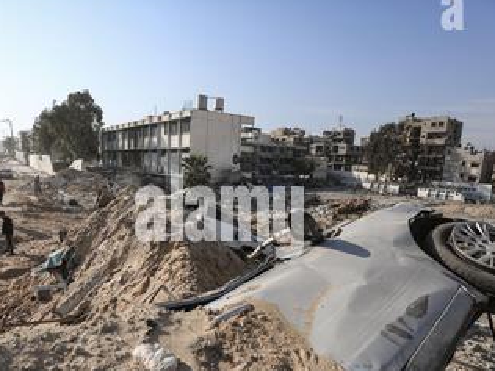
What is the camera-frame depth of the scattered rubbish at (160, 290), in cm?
510.5
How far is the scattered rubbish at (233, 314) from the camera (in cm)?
291.2
